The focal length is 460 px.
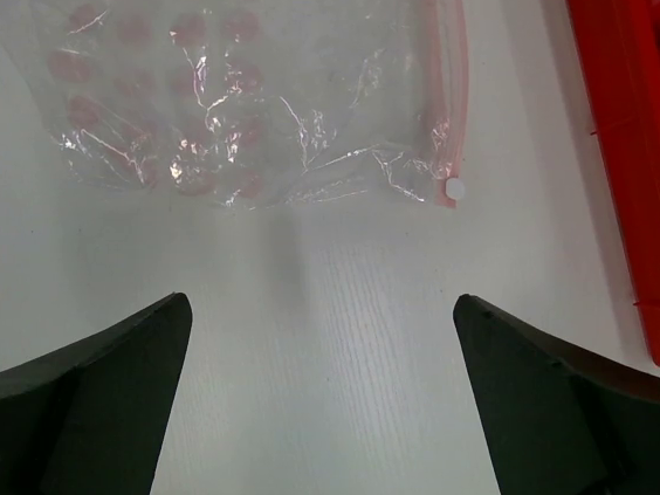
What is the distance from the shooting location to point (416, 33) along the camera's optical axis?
0.361 m

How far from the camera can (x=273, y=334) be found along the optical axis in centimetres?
34.1

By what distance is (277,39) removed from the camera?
347mm

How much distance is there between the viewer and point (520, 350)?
10.3cm

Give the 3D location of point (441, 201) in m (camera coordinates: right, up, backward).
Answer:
(0.088, 0.036, -0.360)

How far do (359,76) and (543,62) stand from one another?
0.156m

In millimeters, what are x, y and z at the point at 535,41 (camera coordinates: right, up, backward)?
(170, 170, -373)

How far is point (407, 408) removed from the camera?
35.2 cm

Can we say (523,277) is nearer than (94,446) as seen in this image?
No

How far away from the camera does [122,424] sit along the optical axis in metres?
0.101

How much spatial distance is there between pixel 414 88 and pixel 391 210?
0.099 m

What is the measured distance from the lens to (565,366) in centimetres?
9.0

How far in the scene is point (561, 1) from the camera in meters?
0.377

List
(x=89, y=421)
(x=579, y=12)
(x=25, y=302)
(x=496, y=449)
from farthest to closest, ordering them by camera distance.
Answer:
(x=579, y=12), (x=25, y=302), (x=496, y=449), (x=89, y=421)

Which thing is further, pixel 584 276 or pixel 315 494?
pixel 584 276

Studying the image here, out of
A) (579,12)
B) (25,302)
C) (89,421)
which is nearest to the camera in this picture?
(89,421)

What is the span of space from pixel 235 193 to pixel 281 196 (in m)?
0.034

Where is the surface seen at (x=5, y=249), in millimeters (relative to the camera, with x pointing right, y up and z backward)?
(-230, -2, -320)

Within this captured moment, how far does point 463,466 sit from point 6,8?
482 mm

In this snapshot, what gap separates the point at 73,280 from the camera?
0.325 meters

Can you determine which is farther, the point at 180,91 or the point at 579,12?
the point at 579,12

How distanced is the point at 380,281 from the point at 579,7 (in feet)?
0.896

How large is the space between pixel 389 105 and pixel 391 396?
0.740 ft
